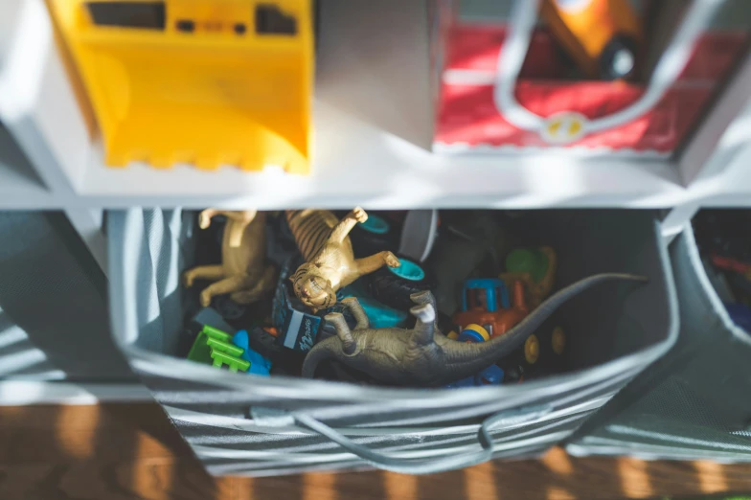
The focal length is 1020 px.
max dimension of the toy animal figure near (x=429, y=342)	0.21 m
grip width for the orange toy piece near (x=490, y=307)	0.05 m
the toy animal figure near (x=429, y=342) real width	0.06 m
